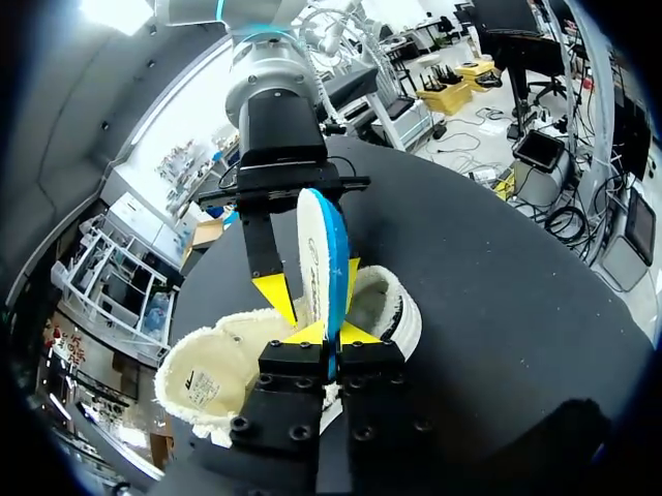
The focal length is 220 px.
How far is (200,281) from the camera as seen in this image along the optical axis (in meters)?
0.49

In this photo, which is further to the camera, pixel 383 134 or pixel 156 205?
pixel 156 205

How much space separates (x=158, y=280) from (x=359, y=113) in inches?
142.83

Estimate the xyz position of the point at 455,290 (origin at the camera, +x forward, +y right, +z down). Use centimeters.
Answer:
(15.6, 10.0, 3.9)

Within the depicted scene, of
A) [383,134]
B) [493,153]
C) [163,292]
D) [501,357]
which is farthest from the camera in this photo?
[163,292]

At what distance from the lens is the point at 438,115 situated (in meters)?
1.55

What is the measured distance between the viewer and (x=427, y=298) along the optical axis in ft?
0.55

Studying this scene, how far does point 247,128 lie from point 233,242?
40.1 cm

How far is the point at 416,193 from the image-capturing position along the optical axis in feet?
0.79

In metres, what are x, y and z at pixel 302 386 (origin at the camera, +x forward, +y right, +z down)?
(0.063, -0.011, 0.050)

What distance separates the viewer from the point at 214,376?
0.409 ft

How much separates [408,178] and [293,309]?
8.65 inches

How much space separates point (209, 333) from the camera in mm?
122

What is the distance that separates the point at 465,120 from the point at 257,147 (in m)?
1.99

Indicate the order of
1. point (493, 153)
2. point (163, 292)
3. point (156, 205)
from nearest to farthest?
point (493, 153) → point (163, 292) → point (156, 205)

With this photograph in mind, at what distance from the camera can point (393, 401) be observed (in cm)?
5.5

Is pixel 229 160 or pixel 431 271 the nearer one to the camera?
pixel 431 271

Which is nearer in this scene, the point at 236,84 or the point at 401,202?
the point at 236,84

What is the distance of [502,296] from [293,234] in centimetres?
29.4

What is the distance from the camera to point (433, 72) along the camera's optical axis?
1556mm

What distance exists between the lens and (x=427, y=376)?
0.13 metres

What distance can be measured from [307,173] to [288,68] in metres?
0.11

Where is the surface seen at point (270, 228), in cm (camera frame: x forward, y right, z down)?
(14.0, -4.1, -0.9)
